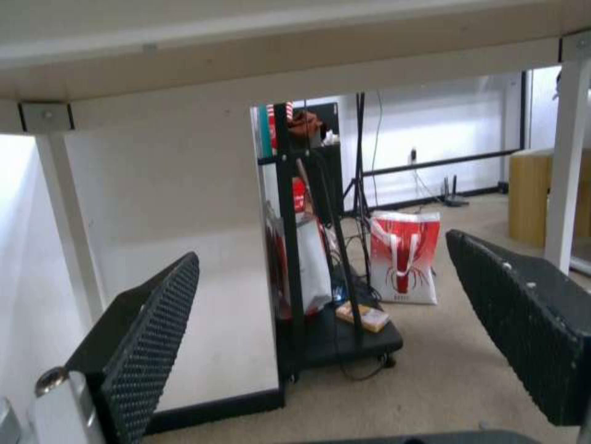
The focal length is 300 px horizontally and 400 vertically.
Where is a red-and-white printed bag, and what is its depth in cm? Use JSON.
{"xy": [403, 238], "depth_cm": 135.0}
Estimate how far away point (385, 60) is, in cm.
68.7
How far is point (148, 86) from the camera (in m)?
0.60
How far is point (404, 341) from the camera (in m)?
1.17
